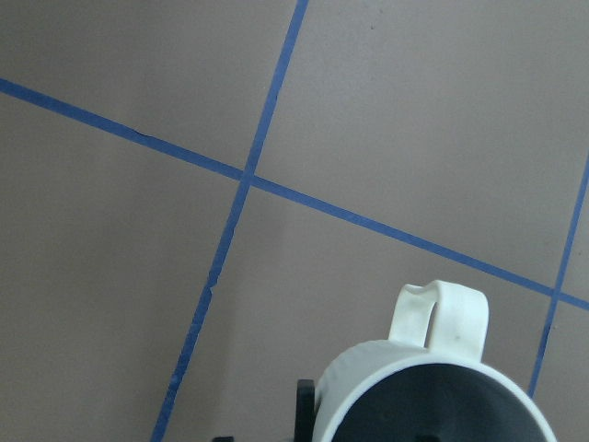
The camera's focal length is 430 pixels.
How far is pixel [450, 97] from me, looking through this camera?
The camera is 45.3 centimetres from pixel [450, 97].

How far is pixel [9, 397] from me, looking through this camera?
The camera is 32.4 centimetres from pixel [9, 397].

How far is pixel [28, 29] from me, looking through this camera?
The camera is 32.8 centimetres from pixel [28, 29].

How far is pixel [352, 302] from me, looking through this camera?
The camera is 41.7 centimetres from pixel [352, 302].

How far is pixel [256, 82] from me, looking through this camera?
The camera is 38.6 centimetres from pixel [256, 82].

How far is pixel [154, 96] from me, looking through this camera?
The camera is 35.8 centimetres from pixel [154, 96].

